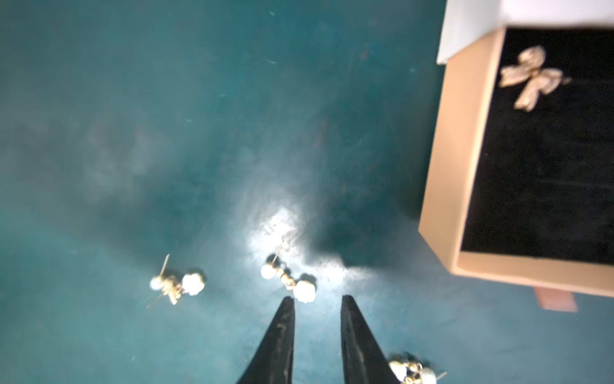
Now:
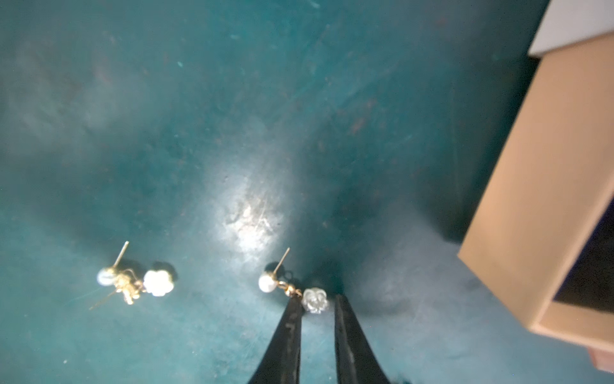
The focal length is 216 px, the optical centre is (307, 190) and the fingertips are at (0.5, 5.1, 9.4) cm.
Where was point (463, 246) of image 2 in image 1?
[420, 222]
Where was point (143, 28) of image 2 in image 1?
[163, 101]
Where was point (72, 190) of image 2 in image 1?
[128, 221]
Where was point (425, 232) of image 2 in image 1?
[391, 215]
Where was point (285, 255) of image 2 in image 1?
[282, 250]
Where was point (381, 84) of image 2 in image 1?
[330, 106]
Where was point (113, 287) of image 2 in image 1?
[161, 291]
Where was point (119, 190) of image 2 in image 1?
[158, 216]
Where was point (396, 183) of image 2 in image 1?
[358, 179]
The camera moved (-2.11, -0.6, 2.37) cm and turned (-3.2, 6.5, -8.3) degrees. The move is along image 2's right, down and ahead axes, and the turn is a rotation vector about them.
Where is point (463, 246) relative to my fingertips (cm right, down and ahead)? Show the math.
In image 1: (420, 222)
Lens distortion: small
Without the rotation = (420, 222) rotated by (3.2, -6.5, 8.3) degrees = (385, 222)
Shift in x = 385 - 463 = -78 px
Pixels from centre = 385 - 307 = 78 px
Depth = (focal length · move right - pixels from centre · move ahead) / shift = (216 · (-2.11) - 78 · 2.37) / (-78) = (-455.76 - 184.86) / (-78) = -640.62 / (-78) = 8.2 cm
Right of the camera = (x - centre x) · depth / focal length = (463 - 307) · 8.2 / 216 = 5.9 cm
Down from the camera = (y - centre y) · depth / focal length = (246 - 190) · 8.2 / 216 = 2.1 cm
Offset = (right, down, depth) - fingertips = (5.9, 2.1, 8.2) - (0.5, 5.1, 9.4) = (5.4, -3.0, -1.2) cm
Between the fingers? no
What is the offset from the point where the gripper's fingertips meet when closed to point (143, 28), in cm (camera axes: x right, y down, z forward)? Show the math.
In image 1: (163, 101)
Lens distortion: small
Without the rotation = (163, 101) rotated by (3.2, -6.5, 8.3) degrees = (137, 54)
Shift in y = 54 - 28 = 26 px
Pixels from centre = 54 - 190 = -136 px
Depth = (focal length · move down - pixels from centre · move ahead) / shift = (216 · (-0.6) - (-136) · 2.37) / 26 = (-129.6 - (-322.32)) / 26 = 192.72 / 26 = 7.4 cm
Right of the camera ≈ -5.7 cm
Down from the camera ≈ -5.2 cm
Offset = (right, down, depth) - fingertips = (-5.7, -5.2, 7.4) - (0.5, 5.1, 9.4) = (-6.2, -10.3, -2.0) cm
Between the fingers? no
